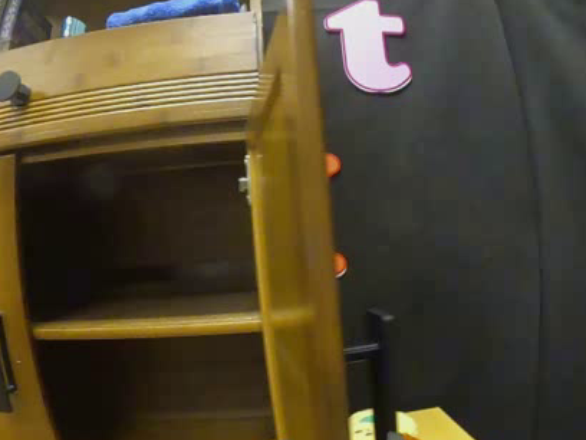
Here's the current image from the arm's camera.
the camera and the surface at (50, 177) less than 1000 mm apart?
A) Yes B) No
A) Yes
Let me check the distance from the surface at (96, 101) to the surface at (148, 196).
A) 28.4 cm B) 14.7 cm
A) 28.4 cm
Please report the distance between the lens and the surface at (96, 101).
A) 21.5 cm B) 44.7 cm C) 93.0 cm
B) 44.7 cm
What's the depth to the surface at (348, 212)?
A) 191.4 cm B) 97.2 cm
B) 97.2 cm
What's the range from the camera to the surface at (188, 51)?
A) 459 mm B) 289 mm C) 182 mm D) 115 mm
A) 459 mm
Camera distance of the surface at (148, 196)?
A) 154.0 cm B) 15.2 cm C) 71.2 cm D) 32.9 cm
C) 71.2 cm
